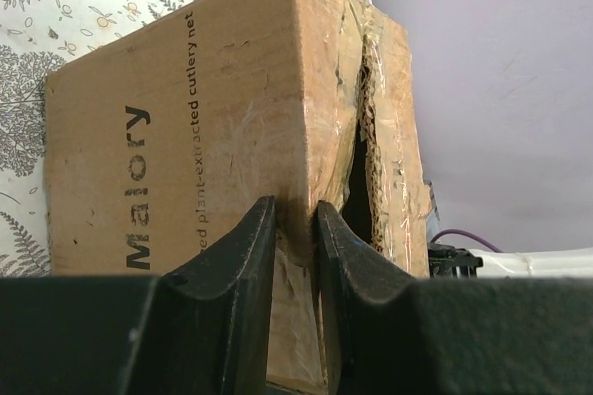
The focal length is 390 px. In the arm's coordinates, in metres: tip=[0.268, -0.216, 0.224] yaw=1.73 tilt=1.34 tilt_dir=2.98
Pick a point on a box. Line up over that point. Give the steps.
Box: at (238, 99)
Spot straight below the gripper: (64, 236)
Gap right in the picture ≈ -0.022 m, after correcting for the viewing angle (in raw pixels, the point is right of the landing spot)
Gap up in the picture ≈ 0.040 m
Picture right, in the arm's axes = (cos(yaw), sin(yaw)) = (cos(1.73), sin(1.73)) = (-0.159, 0.987)
Picture up, in the arm's axes = (-sin(yaw), cos(yaw)) = (-0.987, -0.159)
Move = gap right × picture right + gap up × picture up = -0.022 × (-0.159, 0.987) + 0.040 × (-0.987, -0.159) = (-0.036, -0.028) m
Target = tip + move = (0.268, -0.216) + (-0.036, -0.028) = (0.232, -0.244) m
Distance to move = √((-0.036)² + (-0.028)²) = 0.046 m
Already lined up (within 0.02 m)? 0.046 ≥ 0.02, so no
